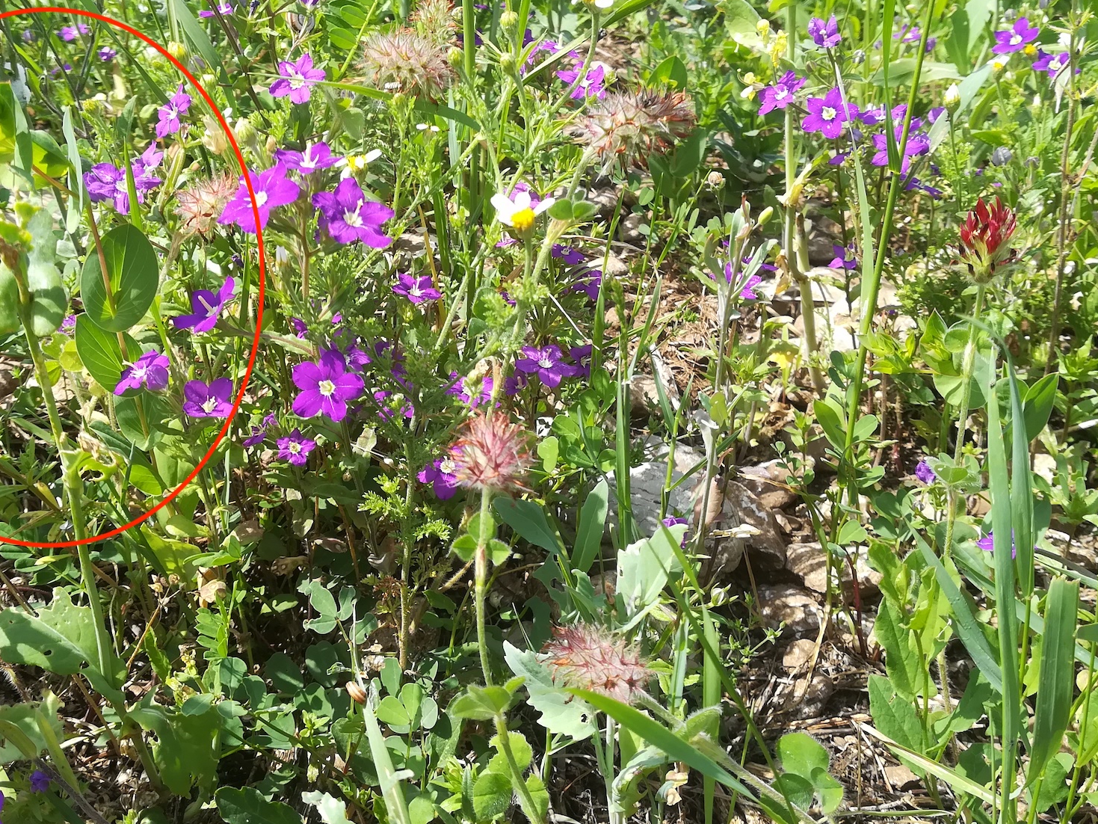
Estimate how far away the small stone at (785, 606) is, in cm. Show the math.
Opposite edges: (757, 610), (821, 610)
Physical span ≈ 2.0 cm
Span in pixels = 821 - 757 = 64 px
Focal length ≈ 1200 px
Depth = focal length × physical span / span in pixels = 1200 × 2.0 / 64 = 37.5 cm
